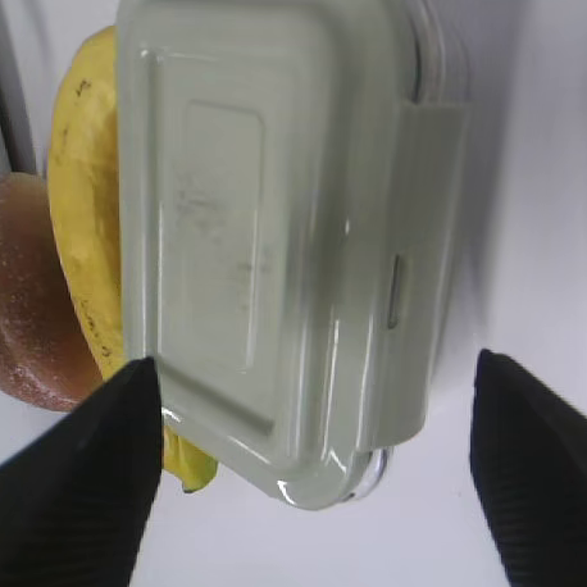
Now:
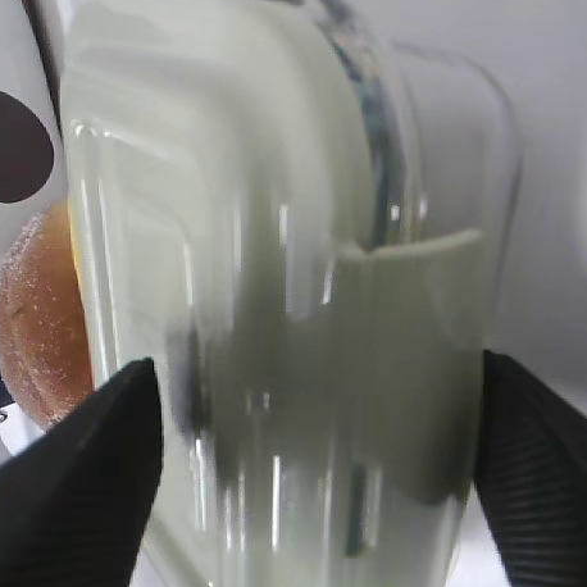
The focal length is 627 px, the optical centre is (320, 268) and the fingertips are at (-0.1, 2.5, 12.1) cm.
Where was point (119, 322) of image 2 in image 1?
[166, 217]
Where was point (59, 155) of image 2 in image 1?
out of view
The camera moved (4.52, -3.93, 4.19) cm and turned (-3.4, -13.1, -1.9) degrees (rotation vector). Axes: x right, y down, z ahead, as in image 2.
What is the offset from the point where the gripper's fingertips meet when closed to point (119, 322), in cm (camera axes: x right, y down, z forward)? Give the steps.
Same point in image 1: (166, 217)
Lens distortion: small
Corrected for the turn = (166, 217) rotated by (3.4, 13.1, 1.9) degrees = (314, 179)
Disparity in x = 314 − 119 = 195 px
Pixels from centre = 314 − 320 = -6 px
Depth = (focal length × move right − pixels from centre × move ahead) / disparity = (627 × 4.52 − (-6) × 4.19) / 195 = (2834.04 − (-25.14)) / 195 = 2859.18 / 195 = 14.7 cm
Right of the camera = (x − centre x) × depth / focal length = (119 − 320) × 14.7 / 627 = -4.7 cm
Down from the camera = (y − centre y) × depth / focal length = (322 − 268) × 14.7 / 627 = 1.3 cm
Offset = (right, down, depth) − fingertips = (-4.7, 1.3, 14.7) − (-0.1, 2.5, 12.1) = (-4.6, -1.2, 2.6) cm
Between the fingers? no
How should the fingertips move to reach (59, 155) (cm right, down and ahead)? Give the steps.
Same point in image 1: out of view, so can't triangulate
Estimated depth ≈ 32.6 cm
Right of the camera = (x − centre x) × depth / focal length = (59 − 320) × 32.6 / 627 = -13.6 cm
Down from the camera = (y − centre y) × depth / focal length = (155 − 268) × 32.6 / 627 = -5.9 cm
Offset = (right, down, depth) − fingertips = (-13.6, -5.9, 32.6) − (-0.1, 2.5, 12.1) = (-13.5, -8.4, 20.5) cm
Between the fingers? no
